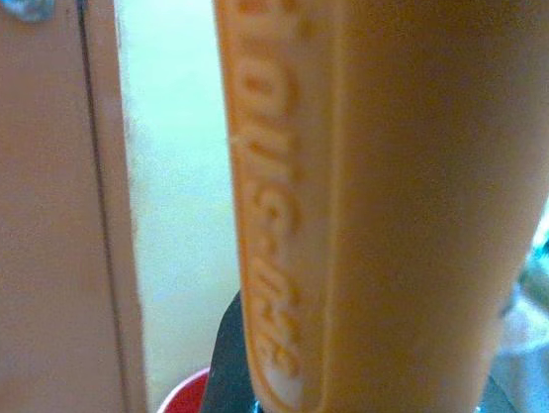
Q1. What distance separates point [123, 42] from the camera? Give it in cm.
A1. 49.9 centimeters

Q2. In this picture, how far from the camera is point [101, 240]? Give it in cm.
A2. 60.7 centimeters

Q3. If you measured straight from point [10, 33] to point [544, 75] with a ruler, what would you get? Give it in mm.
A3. 571 millimeters

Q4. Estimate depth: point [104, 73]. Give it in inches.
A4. 20.1 inches

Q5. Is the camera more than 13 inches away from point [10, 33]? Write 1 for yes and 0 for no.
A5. 1

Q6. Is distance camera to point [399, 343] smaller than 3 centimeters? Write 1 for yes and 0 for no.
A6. 0

